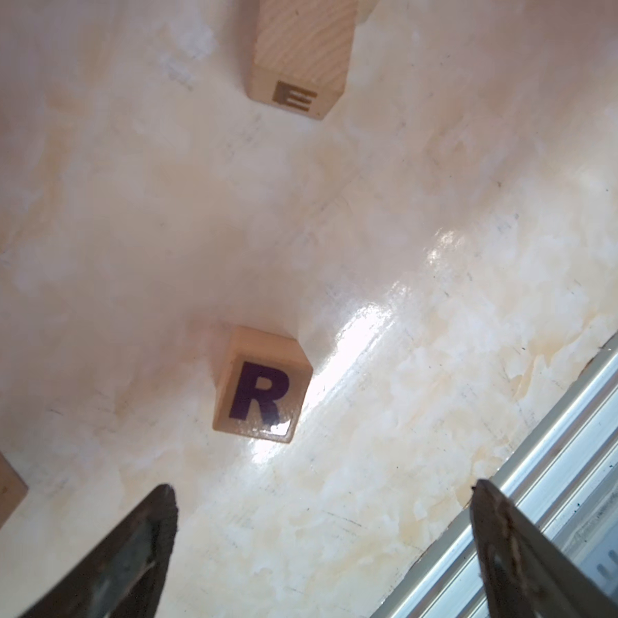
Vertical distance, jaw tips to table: 0.062 m
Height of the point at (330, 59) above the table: 0.030 m
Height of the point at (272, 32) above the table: 0.030 m
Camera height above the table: 0.143 m
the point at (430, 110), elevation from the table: 0.000 m
